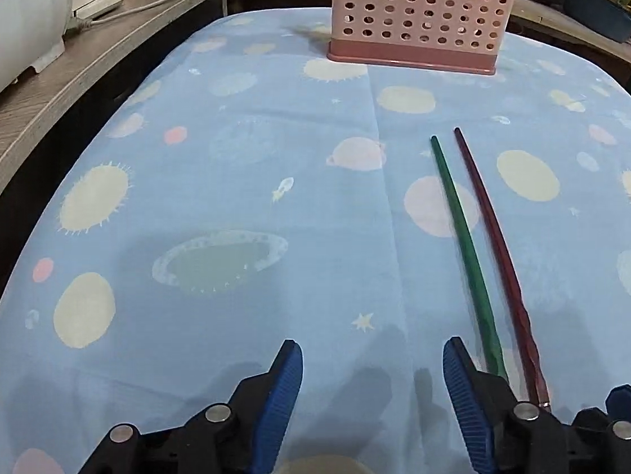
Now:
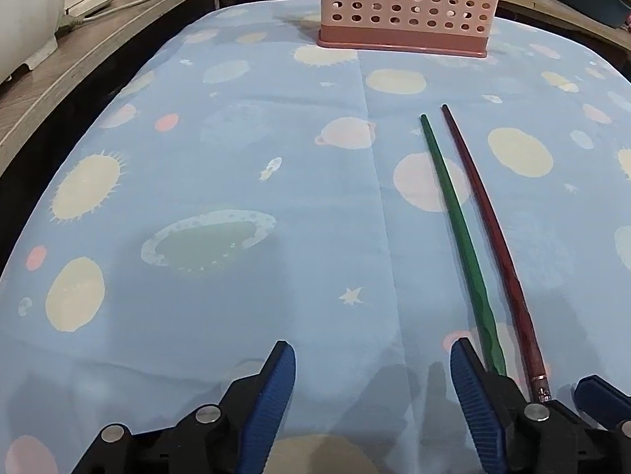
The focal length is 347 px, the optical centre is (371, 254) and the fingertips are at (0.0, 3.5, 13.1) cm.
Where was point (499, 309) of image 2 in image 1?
[505, 335]
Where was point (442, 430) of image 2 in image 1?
[446, 444]
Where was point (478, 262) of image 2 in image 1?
[486, 288]
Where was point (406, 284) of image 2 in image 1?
[414, 310]
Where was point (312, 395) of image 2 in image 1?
[317, 412]
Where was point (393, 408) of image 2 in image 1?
[397, 424]
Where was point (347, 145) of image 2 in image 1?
[358, 167]
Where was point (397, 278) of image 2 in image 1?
[407, 303]
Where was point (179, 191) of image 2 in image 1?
[189, 209]
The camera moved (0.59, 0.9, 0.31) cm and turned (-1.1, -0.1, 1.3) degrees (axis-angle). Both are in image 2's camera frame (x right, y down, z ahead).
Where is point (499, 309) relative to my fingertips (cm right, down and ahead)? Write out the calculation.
Match in image 1: (505, 335)
Lens distortion: too large to triangulate
Estimated depth ≈ 15.6 cm
Right of the camera ≈ 6.1 cm
Down from the camera ≈ 2.6 cm
From the fingertips = (right, down, depth) - fingertips = (6.1, 2.6, 15.6) - (0.0, 3.5, 13.1) = (6.1, -0.9, 2.5) cm
Is that point where the fingertips would close? no
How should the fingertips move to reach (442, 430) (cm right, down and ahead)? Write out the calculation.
Match in image 1: (446, 444)
Lens distortion: too large to triangulate
Estimated depth ≈ 12.4 cm
Right of the camera ≈ 2.8 cm
Down from the camera ≈ 7.0 cm
From the fingertips = (right, down, depth) - fingertips = (2.8, 7.0, 12.4) - (0.0, 3.5, 13.1) = (2.8, 3.5, -0.7) cm
Is that point where the fingertips would close? no
